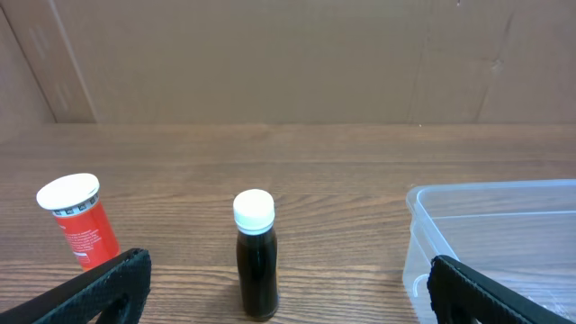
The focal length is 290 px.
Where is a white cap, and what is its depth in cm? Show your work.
Position in the image: (255, 201)
Edge pixels: (253, 189), (253, 234)
Size in the image = 234 - 189 = 45 px
Real size ≈ 3.4 cm
Distance = focal length × real size / size in the image = 290 × 3.4 / 45 = 21.9 cm
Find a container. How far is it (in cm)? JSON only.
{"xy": [497, 224], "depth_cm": 26.4}
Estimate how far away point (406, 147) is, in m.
0.521
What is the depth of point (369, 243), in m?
0.324
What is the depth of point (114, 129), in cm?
60.1
